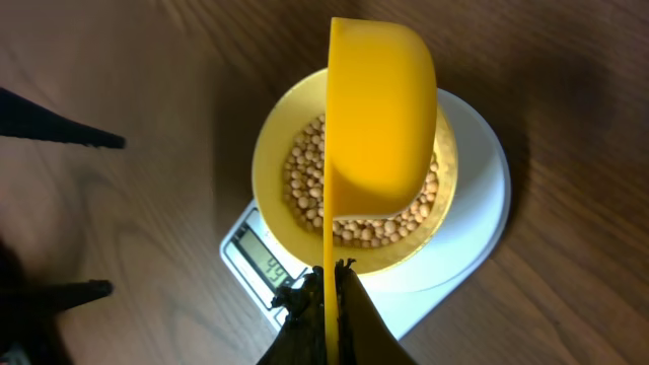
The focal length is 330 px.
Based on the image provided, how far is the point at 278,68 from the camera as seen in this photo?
29.8 cm

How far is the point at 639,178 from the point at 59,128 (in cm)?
34.8

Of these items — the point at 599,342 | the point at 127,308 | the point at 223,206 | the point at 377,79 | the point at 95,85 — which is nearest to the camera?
the point at 377,79

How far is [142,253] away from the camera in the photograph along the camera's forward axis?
1.132 ft

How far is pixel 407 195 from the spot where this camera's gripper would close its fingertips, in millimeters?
40

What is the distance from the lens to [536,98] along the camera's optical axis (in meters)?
0.223

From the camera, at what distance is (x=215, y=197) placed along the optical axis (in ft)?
1.027

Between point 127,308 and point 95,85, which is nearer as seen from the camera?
point 127,308

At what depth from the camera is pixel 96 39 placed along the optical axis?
15.95 inches

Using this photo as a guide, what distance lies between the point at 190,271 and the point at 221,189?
0.087 metres

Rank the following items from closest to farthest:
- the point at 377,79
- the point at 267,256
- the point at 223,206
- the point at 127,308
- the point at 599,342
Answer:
1. the point at 377,79
2. the point at 599,342
3. the point at 267,256
4. the point at 223,206
5. the point at 127,308

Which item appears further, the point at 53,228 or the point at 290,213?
the point at 53,228

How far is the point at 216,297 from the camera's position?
0.999 ft

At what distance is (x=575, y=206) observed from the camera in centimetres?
20.9

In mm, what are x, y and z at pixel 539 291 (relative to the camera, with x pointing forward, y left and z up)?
(212, -142, -72)

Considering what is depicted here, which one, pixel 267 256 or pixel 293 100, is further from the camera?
pixel 267 256

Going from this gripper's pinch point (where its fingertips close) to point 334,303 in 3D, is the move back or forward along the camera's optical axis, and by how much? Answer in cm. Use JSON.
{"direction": "back", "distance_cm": 2.2}

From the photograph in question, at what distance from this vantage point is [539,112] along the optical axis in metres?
0.221

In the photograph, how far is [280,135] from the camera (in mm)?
214

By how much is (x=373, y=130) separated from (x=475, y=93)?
7.08 inches

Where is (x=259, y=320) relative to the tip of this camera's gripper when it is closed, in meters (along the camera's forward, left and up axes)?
(0.191, 0.054, -0.087)

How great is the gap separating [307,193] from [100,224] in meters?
0.290

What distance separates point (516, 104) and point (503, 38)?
0.050 metres

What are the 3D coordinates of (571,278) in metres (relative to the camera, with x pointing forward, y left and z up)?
(0.207, -0.159, -0.062)

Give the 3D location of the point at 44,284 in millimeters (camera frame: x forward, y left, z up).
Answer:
(404, 344, -129)

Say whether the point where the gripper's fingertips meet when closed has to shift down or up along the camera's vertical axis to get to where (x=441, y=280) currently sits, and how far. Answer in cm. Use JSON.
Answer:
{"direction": "down", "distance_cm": 2.6}

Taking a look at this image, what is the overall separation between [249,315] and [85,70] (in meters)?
0.367
